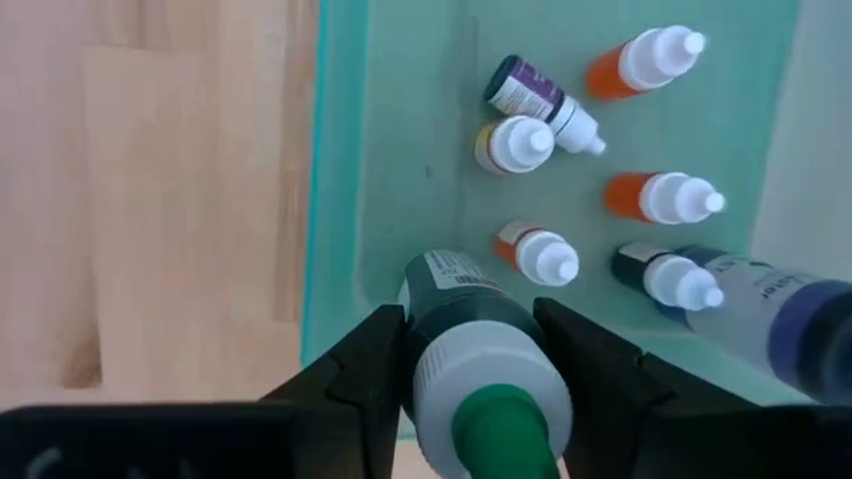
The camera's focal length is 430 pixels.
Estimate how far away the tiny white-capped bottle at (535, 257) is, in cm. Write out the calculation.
Physical size ~ 1.6 cm
Edges: (526, 276), (548, 232)
Size in the image = sqrt((548 - 526)**2 + (276 - 232)**2) = 49 px
Distance from the camera = focal length * physical size / size in the image = 430 * 1.6 / 49 = 14.0 cm
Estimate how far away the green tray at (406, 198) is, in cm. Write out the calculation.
Physical size ~ 17.9 cm
Edges: (310, 201), (758, 201)
Size in the image = 758 - 310 = 448 px
Distance from the camera = focal length * physical size / size in the image = 430 * 17.9 / 448 = 17.2 cm
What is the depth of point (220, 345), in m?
0.167
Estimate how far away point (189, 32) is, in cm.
14.6
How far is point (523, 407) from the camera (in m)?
0.070
